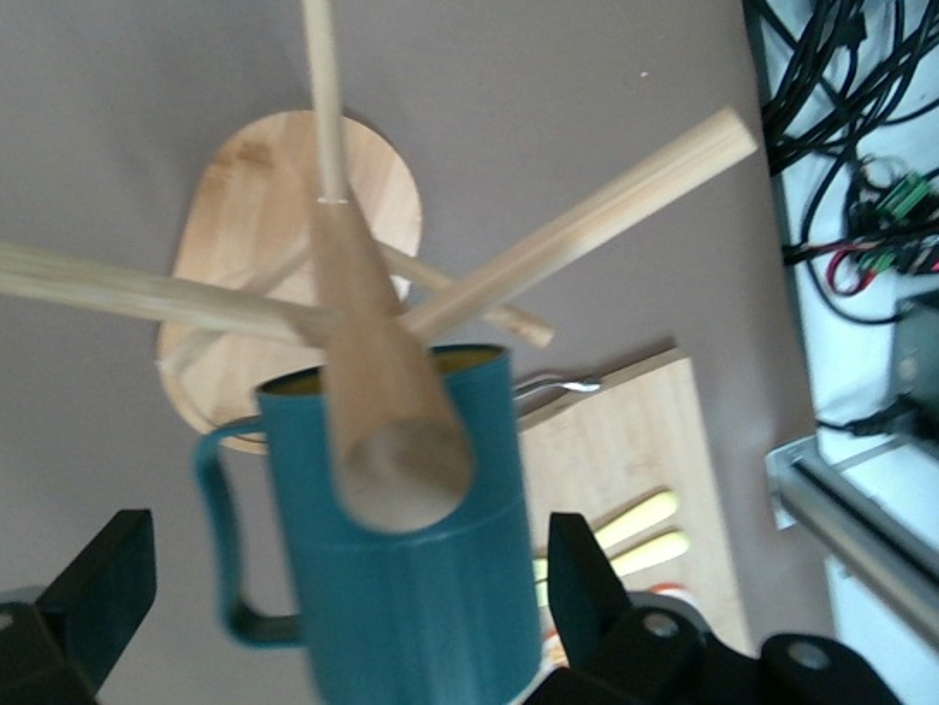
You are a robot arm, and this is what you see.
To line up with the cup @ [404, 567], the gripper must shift right.
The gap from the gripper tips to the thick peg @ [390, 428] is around 0.07 meters.
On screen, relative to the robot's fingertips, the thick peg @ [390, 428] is higher.
